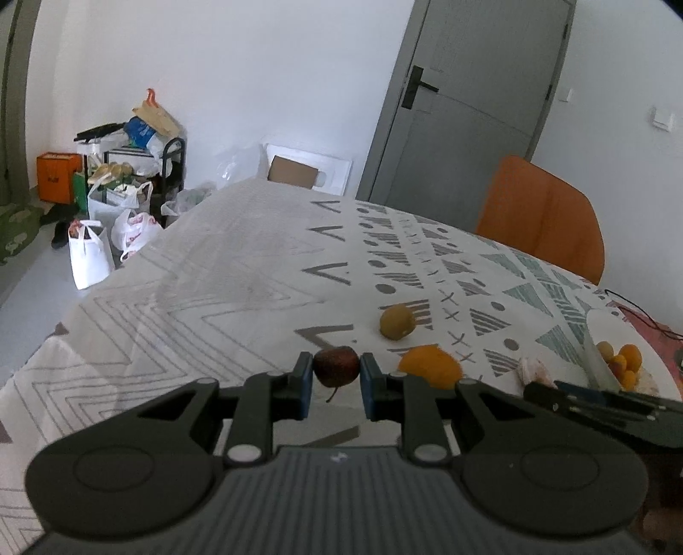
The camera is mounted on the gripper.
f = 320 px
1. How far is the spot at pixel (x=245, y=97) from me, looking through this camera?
Roughly 138.6 centimeters.
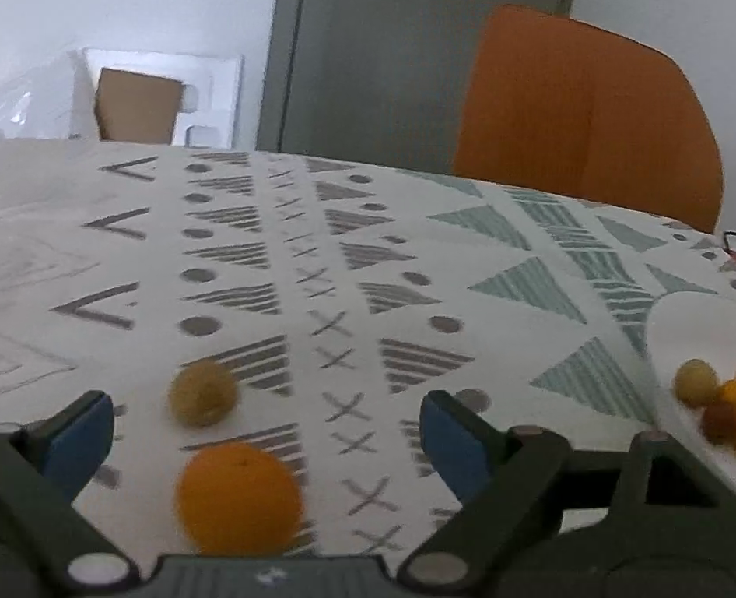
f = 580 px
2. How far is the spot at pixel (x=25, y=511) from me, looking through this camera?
Roughly 6.4 centimeters.
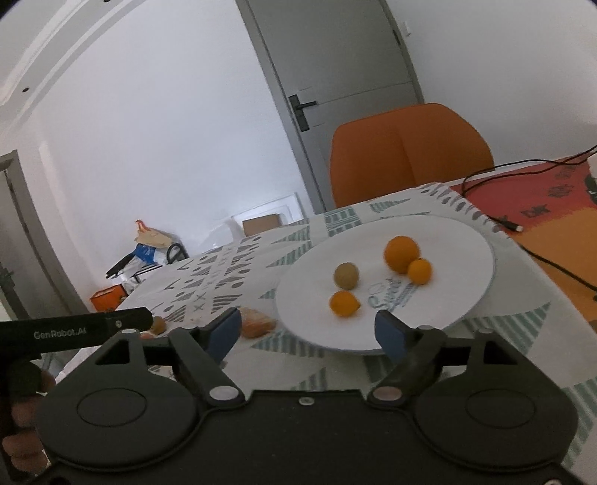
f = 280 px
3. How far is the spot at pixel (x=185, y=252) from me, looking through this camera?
Roughly 196.7 centimeters.
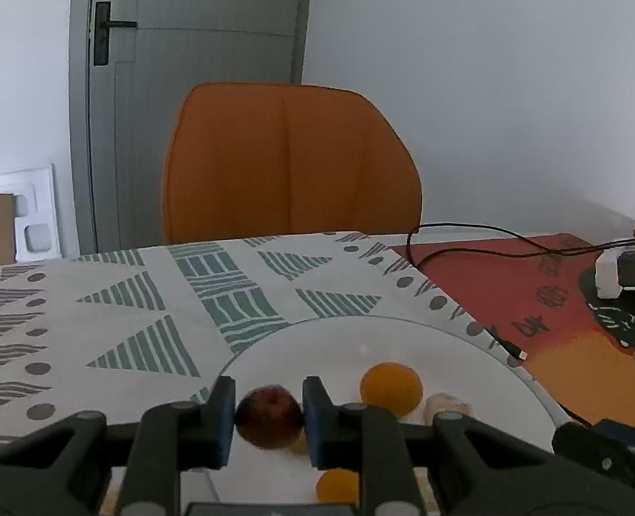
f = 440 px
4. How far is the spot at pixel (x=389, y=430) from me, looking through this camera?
Roughly 9.1 centimeters.
